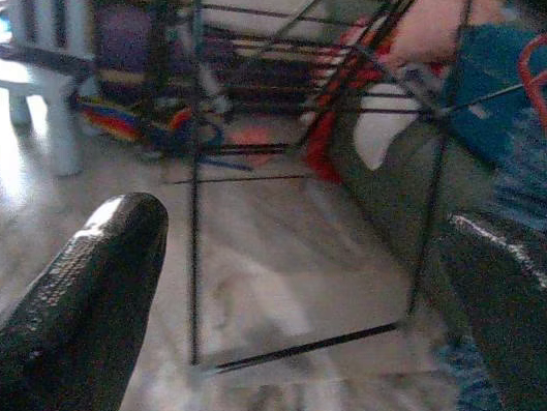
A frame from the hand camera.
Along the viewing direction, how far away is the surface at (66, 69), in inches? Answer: 42.5
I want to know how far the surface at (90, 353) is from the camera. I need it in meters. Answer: 0.065
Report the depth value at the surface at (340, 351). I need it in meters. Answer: 0.960
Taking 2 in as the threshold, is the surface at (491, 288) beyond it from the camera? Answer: yep
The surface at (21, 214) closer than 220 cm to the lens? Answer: yep
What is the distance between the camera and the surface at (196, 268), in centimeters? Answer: 74.4
